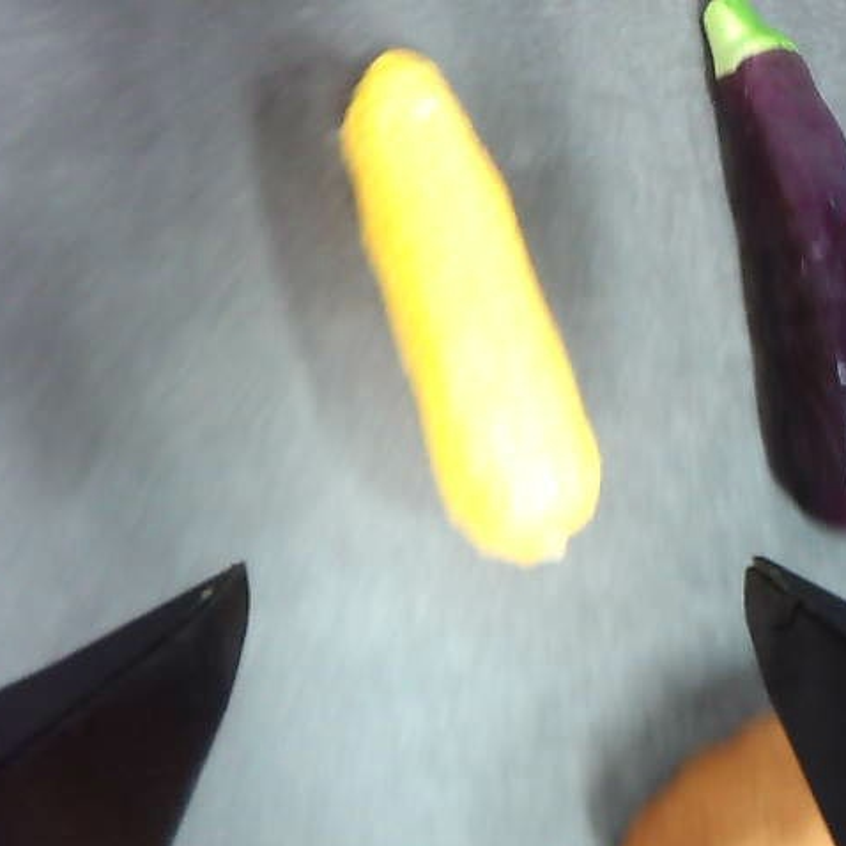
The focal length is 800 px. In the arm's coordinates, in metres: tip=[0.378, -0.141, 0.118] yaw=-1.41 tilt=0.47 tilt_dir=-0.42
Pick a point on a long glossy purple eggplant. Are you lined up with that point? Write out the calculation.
Long glossy purple eggplant: pixel (834, 379)
Going straight down, the gripper lands at: (404, 529)
Error right in the image ≈ 0.126 m
Error up in the image ≈ 0.043 m
Image right, in the arm's axes = (cos(yaw), sin(yaw)) = (cos(-1.41), sin(-1.41)) = (0.160, -0.987)
Image up, in the arm's axes = (-sin(yaw), cos(yaw)) = (0.987, 0.160)
Move = error right × image right + error up × image up = 0.126 × (0.160, -0.987) + 0.043 × (0.987, 0.160) = (0.063, -0.117) m
Target = tip + move = (0.378, -0.141) + (0.063, -0.117) = (0.441, -0.258) m
Distance to move = √(0.063² + (-0.117)²) = 0.133 m
Lined up (within 0.02 m)? 0.133 ≥ 0.02, so no
